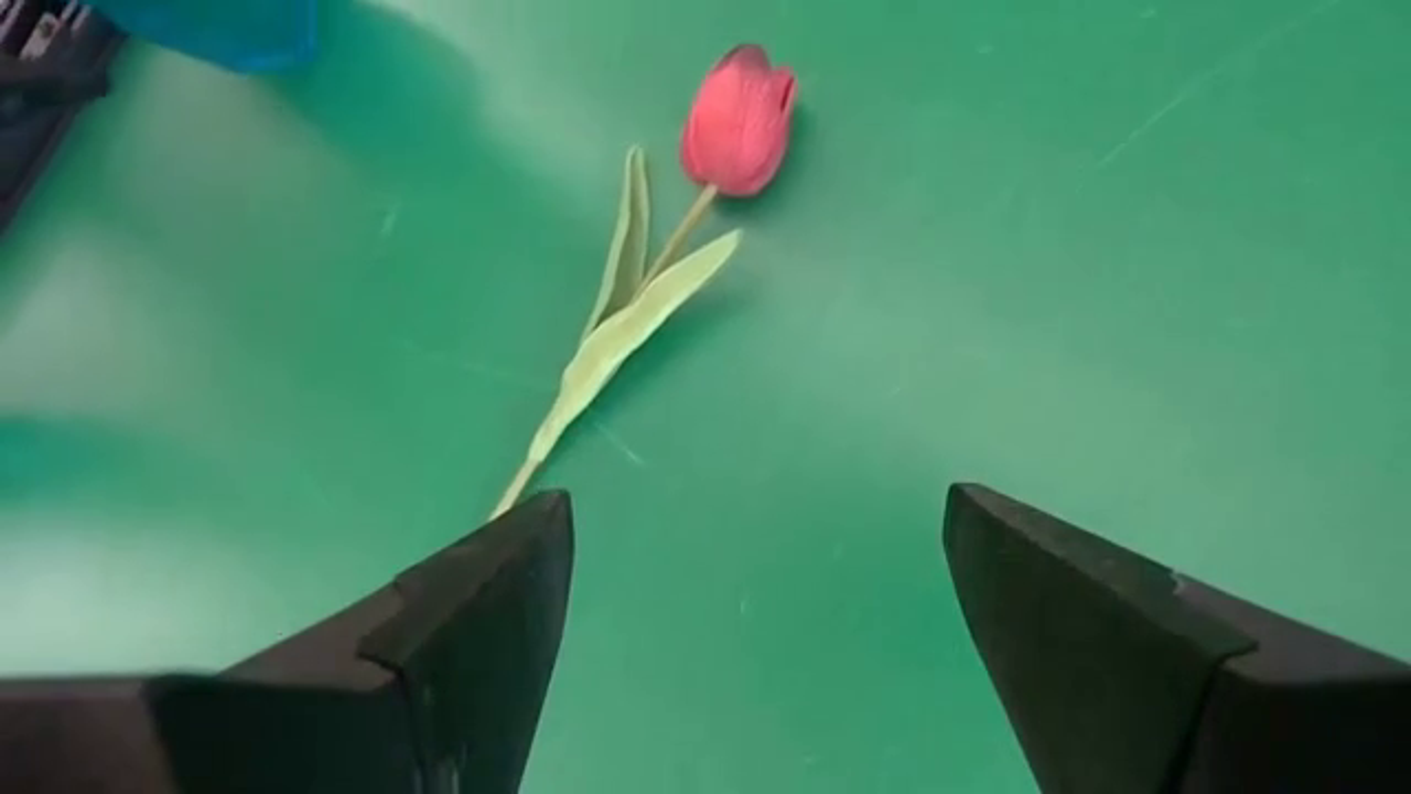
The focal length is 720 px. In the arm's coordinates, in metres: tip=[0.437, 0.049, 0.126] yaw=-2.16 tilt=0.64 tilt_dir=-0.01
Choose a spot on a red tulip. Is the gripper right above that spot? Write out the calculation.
Red tulip: pixel (739, 117)
Going straight down, the gripper lands at: (889, 512)
Offset right in the image ≈ -0.036 m
Offset up in the image ≈ 0.125 m
Image right, in the arm's axes = (cos(yaw), sin(yaw)) = (cos(-2.16), sin(-2.16)) = (-0.556, -0.831)
Image up, in the arm's axes = (-sin(yaw), cos(yaw)) = (0.831, -0.556)
Move = offset right × image right + offset up × image up = -0.036 × (-0.556, -0.831) + 0.125 × (0.831, -0.556) = (0.124, -0.040) m
Goal = tip + move = (0.437, 0.049) + (0.124, -0.040) = (0.561, 0.009) m
Distance to move = √(0.124² + (-0.040)²) = 0.130 m
Lined up (within 0.02 m)? 0.130 ≥ 0.02, so no
